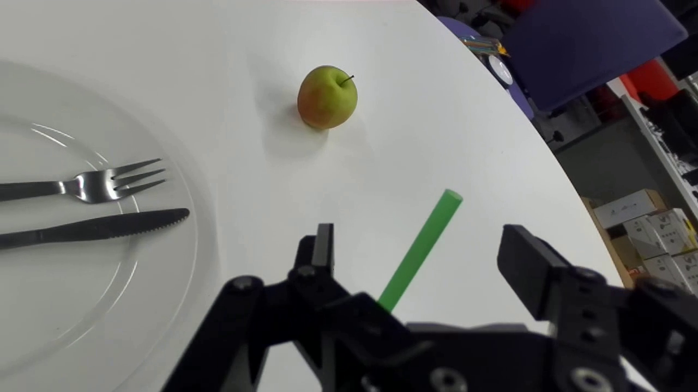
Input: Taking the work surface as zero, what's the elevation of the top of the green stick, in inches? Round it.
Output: Its top is 9 inches up.
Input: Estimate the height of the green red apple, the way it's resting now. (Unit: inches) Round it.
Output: Its top is 3 inches up.
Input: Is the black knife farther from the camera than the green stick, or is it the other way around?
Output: I think the black knife.
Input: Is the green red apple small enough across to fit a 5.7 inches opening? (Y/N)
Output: Y
